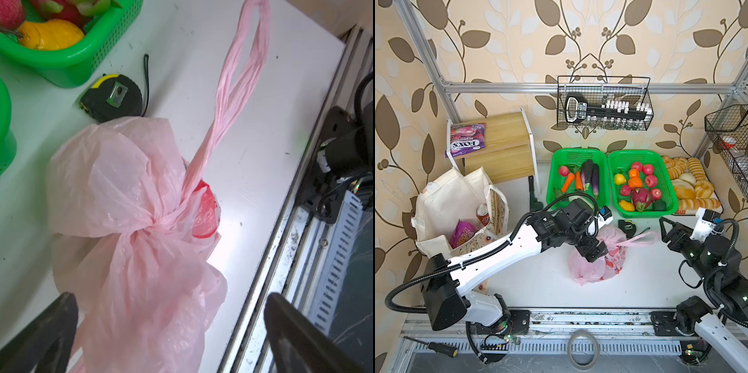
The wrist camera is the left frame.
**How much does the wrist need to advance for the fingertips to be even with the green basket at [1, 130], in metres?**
0.130 metres

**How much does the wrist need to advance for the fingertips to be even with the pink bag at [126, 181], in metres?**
0.071 metres

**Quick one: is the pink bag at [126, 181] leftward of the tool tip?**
Yes

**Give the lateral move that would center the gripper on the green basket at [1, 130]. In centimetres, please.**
15.2 centimetres to the left

